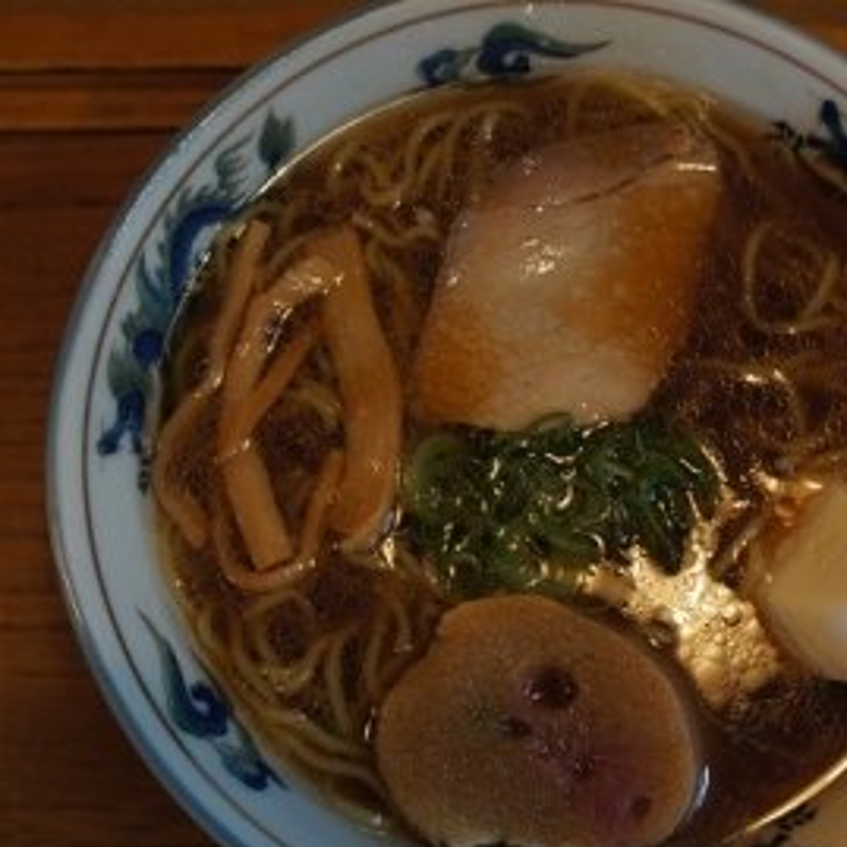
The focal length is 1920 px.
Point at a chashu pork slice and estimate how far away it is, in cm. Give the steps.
Position in the image: (540, 735)
Edge pixels: (382, 710), (700, 763)
Size in pixels = √((700 - 382)² + (763 - 710)²) = 322 px
Actual size ≈ 7.0 cm
Depth = focal length × actual size / size in pixels = 1920 × 7.0 / 322 = 41.7 cm
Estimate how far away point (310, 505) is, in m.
0.43
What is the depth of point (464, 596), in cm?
42.9
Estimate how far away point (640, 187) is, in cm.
43.3
